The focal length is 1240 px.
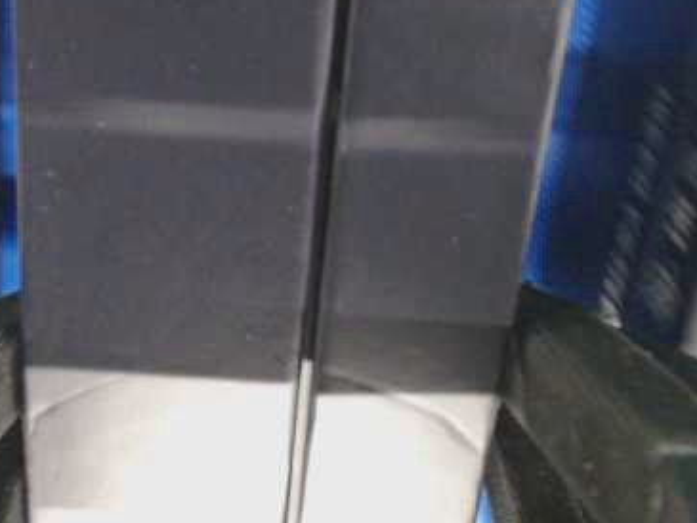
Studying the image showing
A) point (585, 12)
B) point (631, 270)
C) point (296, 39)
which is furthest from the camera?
point (585, 12)

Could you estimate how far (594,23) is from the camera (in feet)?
0.67

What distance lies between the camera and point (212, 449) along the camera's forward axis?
5.27 inches

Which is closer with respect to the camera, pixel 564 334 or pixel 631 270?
pixel 564 334

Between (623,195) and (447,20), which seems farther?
(623,195)

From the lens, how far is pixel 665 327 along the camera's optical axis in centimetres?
14.4

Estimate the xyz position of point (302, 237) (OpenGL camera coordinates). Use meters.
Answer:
(-0.005, 0.002, -0.122)

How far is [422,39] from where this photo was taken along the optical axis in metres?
0.11

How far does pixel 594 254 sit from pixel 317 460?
2.65 inches

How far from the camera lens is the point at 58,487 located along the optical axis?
13.7 cm

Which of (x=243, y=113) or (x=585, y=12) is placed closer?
(x=243, y=113)

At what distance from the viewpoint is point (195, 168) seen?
0.387 feet

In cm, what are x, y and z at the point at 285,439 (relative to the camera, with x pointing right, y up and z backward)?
(-0.7, -1.9, -13.4)

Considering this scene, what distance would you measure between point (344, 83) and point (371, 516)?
0.170ft

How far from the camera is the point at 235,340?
0.418 ft

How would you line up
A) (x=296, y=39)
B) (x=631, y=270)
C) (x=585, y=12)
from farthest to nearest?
(x=585, y=12) > (x=631, y=270) > (x=296, y=39)

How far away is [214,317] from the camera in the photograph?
4.96 inches

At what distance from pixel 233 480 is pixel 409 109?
47mm

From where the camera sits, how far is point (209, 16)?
0.11 m

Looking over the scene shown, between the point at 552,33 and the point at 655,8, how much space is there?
0.191 feet

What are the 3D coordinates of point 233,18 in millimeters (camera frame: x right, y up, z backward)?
(-10, 22, -110)

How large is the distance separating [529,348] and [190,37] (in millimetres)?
46

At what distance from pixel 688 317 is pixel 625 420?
40 mm
